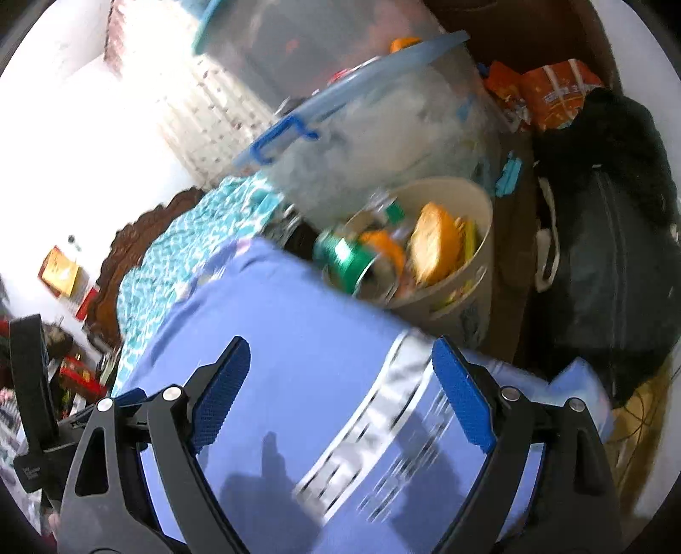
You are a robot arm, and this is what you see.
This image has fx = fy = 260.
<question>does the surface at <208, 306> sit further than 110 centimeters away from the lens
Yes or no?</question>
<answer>no</answer>
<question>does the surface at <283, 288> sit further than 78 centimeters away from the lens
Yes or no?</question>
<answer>no</answer>
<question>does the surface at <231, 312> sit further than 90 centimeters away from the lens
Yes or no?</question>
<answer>no</answer>
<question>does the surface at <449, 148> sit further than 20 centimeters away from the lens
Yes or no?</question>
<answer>yes</answer>
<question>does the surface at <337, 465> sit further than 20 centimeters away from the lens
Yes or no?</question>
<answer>no</answer>
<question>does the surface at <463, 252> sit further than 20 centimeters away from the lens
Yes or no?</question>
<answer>yes</answer>
